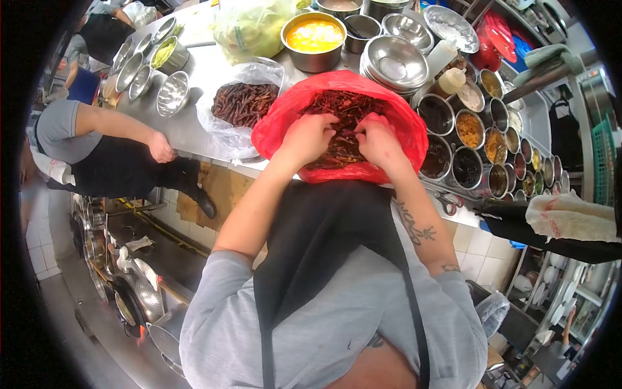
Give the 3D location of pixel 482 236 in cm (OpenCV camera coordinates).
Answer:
(137.7, 38.9, 131.5)

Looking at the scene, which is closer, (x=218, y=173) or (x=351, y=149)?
(x=351, y=149)

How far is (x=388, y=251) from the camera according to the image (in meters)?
0.256

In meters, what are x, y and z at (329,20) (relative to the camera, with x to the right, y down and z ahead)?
(0.012, -0.493, 0.414)

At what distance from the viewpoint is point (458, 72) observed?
0.328 m

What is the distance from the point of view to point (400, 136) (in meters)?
0.457

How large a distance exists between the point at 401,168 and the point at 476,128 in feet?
1.180

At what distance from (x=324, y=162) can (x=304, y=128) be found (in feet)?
0.374

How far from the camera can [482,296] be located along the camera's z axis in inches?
37.43

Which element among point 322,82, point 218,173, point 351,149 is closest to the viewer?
point 322,82

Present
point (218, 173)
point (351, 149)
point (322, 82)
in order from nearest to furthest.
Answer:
1. point (322, 82)
2. point (351, 149)
3. point (218, 173)

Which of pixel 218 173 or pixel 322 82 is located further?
pixel 218 173

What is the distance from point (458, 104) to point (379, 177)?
397 mm

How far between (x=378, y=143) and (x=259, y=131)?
0.730ft

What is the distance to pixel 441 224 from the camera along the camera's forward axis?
33.5cm

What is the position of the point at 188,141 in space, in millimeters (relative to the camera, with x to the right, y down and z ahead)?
(-459, -171, 539)

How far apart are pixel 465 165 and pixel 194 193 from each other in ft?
5.135

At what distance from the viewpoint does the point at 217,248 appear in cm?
30.6

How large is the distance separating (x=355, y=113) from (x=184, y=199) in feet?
4.877

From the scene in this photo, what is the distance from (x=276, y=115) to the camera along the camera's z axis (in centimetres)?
32.5

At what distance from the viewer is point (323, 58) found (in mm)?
480

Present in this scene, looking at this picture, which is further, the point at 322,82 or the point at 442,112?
the point at 442,112

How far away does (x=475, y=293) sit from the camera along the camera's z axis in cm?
99.1
